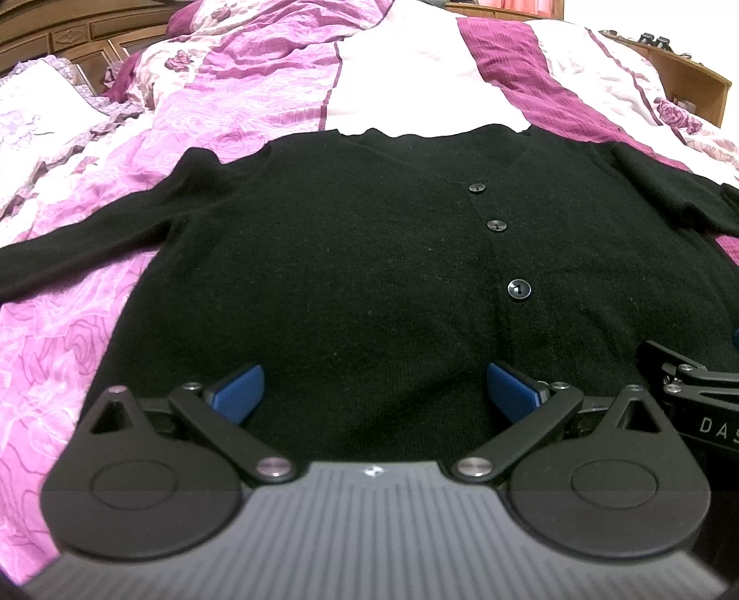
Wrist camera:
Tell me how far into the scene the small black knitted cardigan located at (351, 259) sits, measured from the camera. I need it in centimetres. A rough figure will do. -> 19
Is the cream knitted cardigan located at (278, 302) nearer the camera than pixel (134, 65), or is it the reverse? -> No cream knitted cardigan in this image
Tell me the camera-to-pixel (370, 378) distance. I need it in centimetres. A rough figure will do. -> 14
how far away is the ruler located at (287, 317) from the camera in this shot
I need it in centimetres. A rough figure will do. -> Not in the image
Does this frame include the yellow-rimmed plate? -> No
